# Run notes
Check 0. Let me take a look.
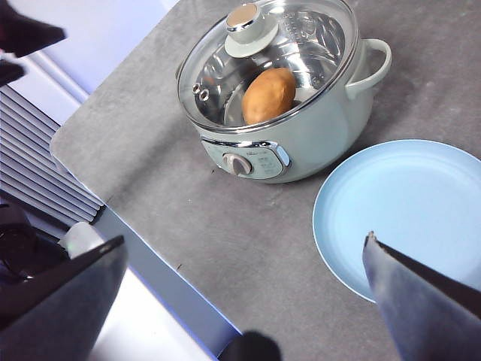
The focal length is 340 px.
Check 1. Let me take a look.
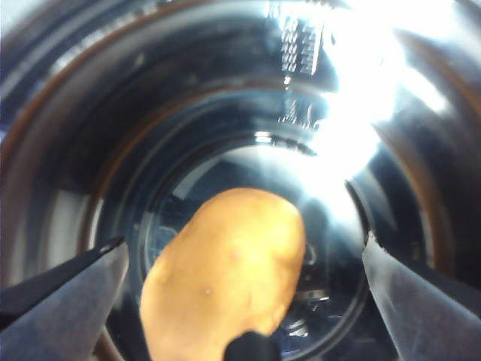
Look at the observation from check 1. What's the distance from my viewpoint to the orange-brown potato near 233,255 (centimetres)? 13.1 centimeters
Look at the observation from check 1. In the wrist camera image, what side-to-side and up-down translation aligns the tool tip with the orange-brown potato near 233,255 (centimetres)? Left: 0.5 centimeters and down: 0.2 centimeters
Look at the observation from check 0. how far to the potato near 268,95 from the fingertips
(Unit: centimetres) 33.8 centimeters
